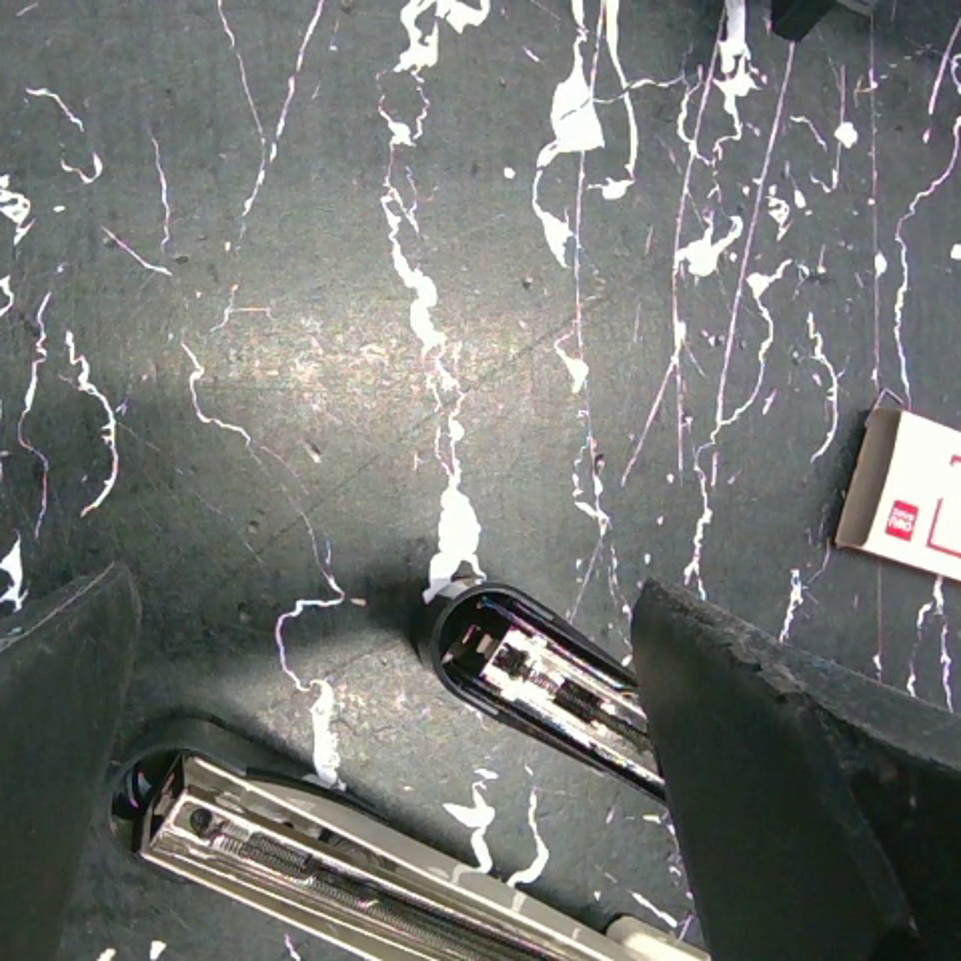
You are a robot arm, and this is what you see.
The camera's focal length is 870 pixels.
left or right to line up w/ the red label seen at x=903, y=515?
right
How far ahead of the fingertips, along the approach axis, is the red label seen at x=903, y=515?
6.1 cm
